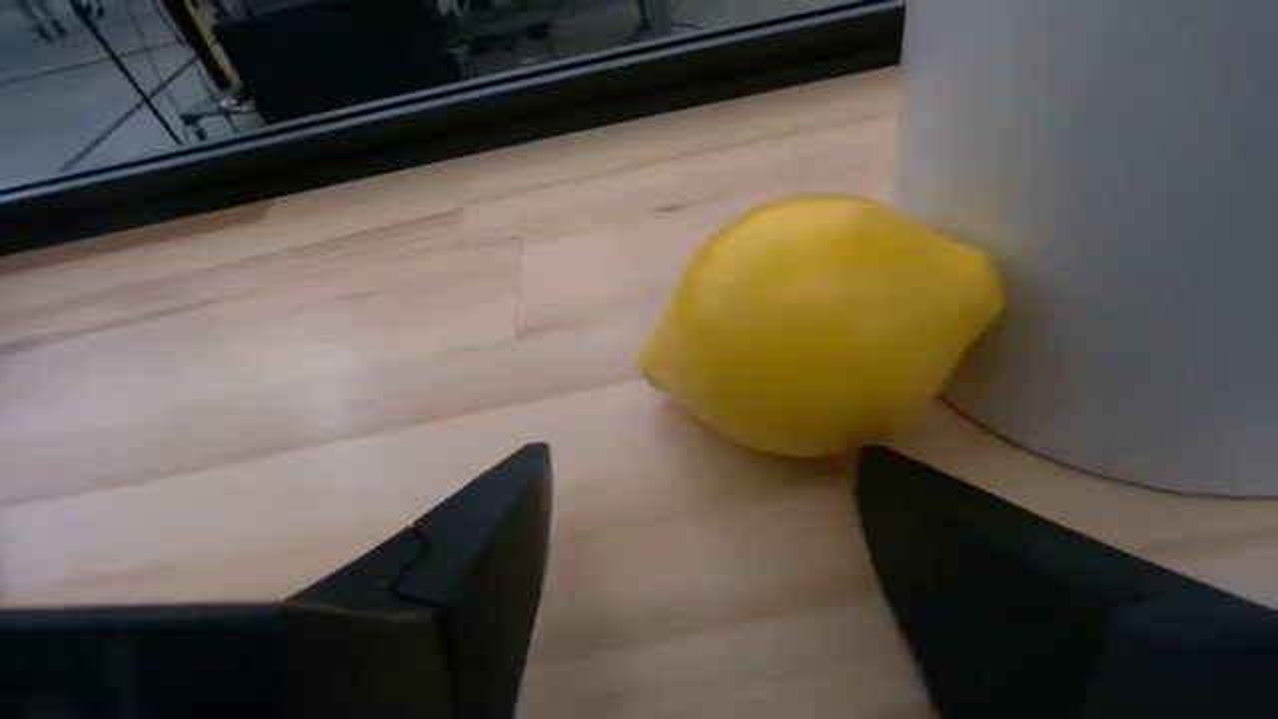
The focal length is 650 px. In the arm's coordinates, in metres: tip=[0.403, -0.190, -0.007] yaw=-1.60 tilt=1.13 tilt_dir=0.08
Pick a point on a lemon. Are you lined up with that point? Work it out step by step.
Lemon: pixel (831, 308)
Spot straight below the gripper: (696, 479)
Error right in the picture ~ 0.024 m
Error up in the picture ~ 0.004 m
Picture right, in the arm's axes = (cos(yaw), sin(yaw)) = (cos(-1.60), sin(-1.60)) = (-0.029, -1.000)
Picture up, in the arm's axes = (-sin(yaw), cos(yaw)) = (1.000, -0.029)
Move = error right * picture right + error up * picture up = 0.024 * (-0.029, -1.000) + 0.004 * (1.000, -0.029) = (0.003, -0.024) m
New position = tip + move = (0.403, -0.190) + (0.003, -0.024) = (0.406, -0.214) m
Length of the move = sqrt(0.003**2 + (-0.024)**2) = 0.024 m
Lined up (within 0.02 m)? 0.024 >= 0.02, so no
